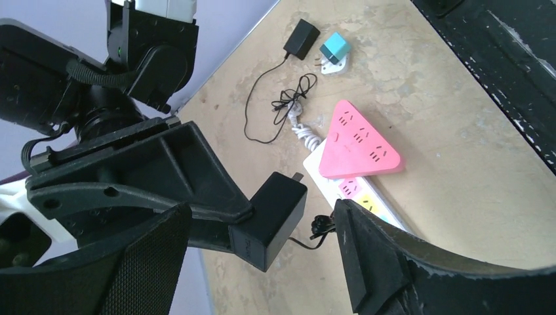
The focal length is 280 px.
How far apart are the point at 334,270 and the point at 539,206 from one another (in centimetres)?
30.8

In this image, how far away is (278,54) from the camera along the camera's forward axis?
26.78 inches

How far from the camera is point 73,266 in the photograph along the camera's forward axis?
68 millimetres

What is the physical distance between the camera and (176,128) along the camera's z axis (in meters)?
0.186

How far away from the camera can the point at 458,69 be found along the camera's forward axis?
42.5 centimetres

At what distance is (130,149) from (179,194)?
0.141 feet

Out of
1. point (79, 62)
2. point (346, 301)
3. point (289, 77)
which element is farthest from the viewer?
point (289, 77)

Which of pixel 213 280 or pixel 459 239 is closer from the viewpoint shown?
pixel 459 239

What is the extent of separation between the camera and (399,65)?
48.5 cm

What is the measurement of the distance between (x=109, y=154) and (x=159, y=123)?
38mm

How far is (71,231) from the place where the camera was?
185 millimetres

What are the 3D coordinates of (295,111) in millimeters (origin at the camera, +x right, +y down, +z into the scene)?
(27, -101, 596)

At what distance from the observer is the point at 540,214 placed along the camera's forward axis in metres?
0.343

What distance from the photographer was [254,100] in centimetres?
70.9

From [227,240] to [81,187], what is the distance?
8.6cm

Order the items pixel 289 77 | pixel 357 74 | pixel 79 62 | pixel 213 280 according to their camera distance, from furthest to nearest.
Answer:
pixel 213 280 → pixel 289 77 → pixel 357 74 → pixel 79 62

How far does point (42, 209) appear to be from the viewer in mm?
156

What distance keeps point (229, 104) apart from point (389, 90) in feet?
1.437

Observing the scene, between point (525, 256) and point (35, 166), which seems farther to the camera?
point (525, 256)

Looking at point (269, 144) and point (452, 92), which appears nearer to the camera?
point (452, 92)

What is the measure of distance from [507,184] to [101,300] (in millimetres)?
453

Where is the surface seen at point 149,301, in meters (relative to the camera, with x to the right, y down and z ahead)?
(-0.047, 0.050, 0.099)

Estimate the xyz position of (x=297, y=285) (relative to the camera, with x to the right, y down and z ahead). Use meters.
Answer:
(0.029, 0.245, 0.547)
